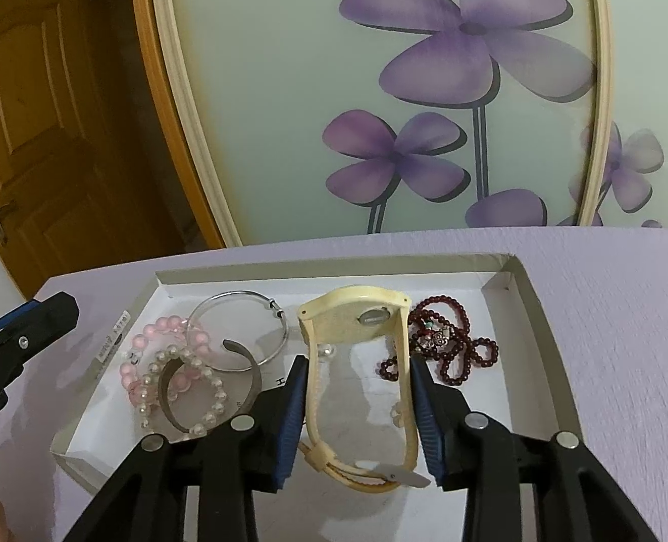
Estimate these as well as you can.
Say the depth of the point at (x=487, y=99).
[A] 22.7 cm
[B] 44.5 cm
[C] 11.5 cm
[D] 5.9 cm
B
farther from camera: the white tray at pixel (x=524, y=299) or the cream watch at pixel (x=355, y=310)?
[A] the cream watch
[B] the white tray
B
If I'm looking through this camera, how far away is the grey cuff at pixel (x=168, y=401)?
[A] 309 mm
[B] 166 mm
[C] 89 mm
B
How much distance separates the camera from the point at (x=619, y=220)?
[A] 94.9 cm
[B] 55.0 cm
B
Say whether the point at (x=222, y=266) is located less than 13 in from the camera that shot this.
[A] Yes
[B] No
A
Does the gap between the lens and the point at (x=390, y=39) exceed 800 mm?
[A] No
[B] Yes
A
